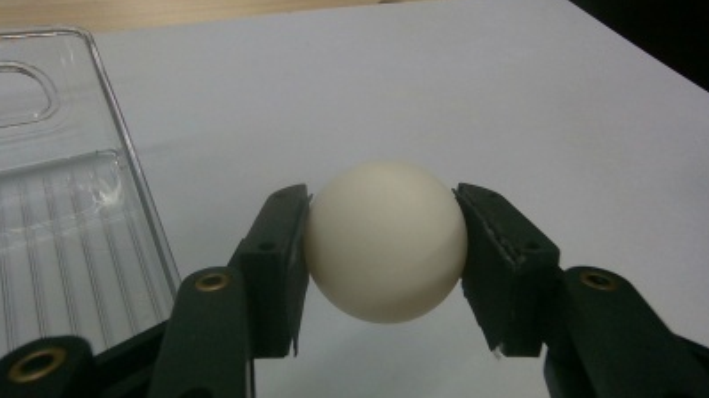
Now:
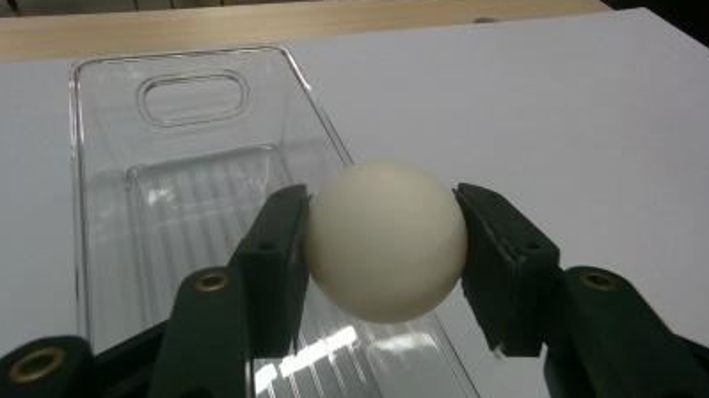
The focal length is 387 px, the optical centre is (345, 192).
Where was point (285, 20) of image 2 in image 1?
[161, 4]
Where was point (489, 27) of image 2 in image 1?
[390, 8]
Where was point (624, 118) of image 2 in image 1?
[525, 98]
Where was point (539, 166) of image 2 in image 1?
[433, 154]
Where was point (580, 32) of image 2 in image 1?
[485, 12]
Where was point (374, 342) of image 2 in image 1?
hidden
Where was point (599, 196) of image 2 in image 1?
[495, 183]
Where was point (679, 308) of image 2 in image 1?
hidden
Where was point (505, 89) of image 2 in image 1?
[403, 73]
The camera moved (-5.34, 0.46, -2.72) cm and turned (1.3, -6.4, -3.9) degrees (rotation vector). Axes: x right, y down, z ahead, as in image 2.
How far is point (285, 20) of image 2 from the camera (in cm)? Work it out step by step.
In image 1: (161, 4)
Lens distortion: small
With the camera's turn undone = (161, 4) rotated by (-1.3, 6.4, 3.9) degrees = (225, 13)
Disparity in x = 225 - 285 = -60 px
Pixels from centre = 225 - 345 = -120 px
Depth = (focal length · move right - pixels from centre · move ahead) / disparity = (387 · (-5.34) - (-120) · (-2.72)) / (-60) = (-2066.58 - 326.4) / (-60) = -2392.98 / (-60) = 39.9 cm
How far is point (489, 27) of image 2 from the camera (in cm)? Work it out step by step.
In image 1: (390, 8)
Lens distortion: small
With the camera's turn undone = (390, 8) rotated by (-1.3, 6.4, 3.9) degrees = (446, 20)
Disparity in x = 446 - 489 = -43 px
Pixels from centre = 446 - 345 = 101 px
Depth = (focal length · move right - pixels from centre · move ahead) / disparity = (387 · (-5.34) - 101 · (-2.72)) / (-43) = (-2066.58 - (-274.72)) / (-43) = -1791.86 / (-43) = 41.7 cm
